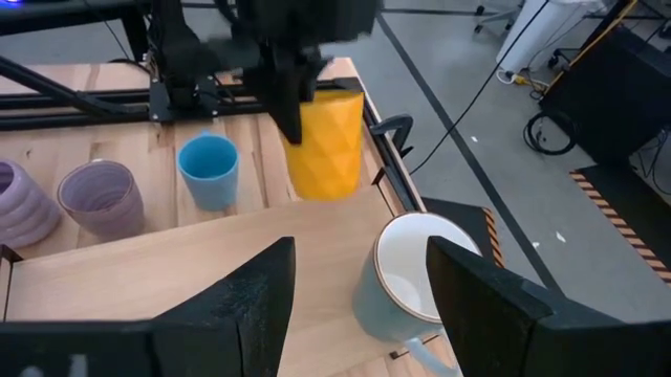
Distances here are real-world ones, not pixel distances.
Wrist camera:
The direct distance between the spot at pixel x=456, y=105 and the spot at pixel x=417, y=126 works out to 0.42 m.
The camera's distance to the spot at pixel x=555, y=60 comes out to 2.85 m.
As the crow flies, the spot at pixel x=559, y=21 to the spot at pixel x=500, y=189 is 1.39 m.
